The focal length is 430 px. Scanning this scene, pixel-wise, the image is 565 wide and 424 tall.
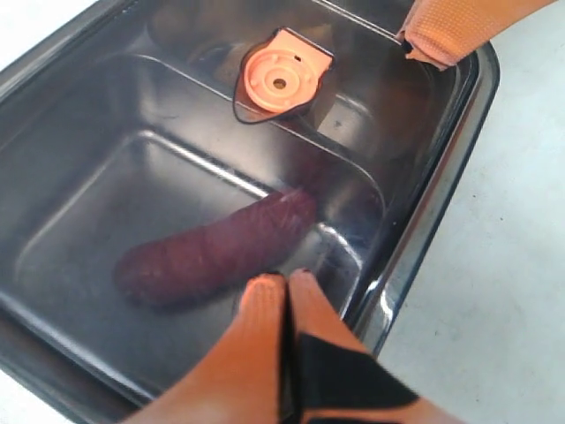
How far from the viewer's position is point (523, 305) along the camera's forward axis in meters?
0.212

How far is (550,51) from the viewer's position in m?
0.308

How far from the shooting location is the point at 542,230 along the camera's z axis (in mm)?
234

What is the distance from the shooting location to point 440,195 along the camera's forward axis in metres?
0.149

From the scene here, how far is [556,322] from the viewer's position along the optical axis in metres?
0.211

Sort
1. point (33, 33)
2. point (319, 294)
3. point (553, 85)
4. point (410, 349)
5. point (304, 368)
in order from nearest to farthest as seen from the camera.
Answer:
1. point (304, 368)
2. point (319, 294)
3. point (410, 349)
4. point (33, 33)
5. point (553, 85)

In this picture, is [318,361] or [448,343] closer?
[318,361]

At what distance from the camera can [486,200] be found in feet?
0.778

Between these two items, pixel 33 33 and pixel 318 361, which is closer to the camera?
pixel 318 361

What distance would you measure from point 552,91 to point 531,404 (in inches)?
7.80

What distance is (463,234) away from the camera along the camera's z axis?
0.225m

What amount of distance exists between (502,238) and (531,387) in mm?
71

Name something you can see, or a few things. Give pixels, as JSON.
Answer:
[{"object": "sausage", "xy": [213, 252]}]

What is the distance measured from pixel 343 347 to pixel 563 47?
327 mm

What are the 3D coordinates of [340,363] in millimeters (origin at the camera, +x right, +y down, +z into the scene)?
(10, 29, 75)

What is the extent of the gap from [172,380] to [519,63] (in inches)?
11.31

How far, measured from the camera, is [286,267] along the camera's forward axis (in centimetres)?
21.8

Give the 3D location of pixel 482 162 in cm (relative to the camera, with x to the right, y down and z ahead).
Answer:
(11.5, -1.7, 25.0)
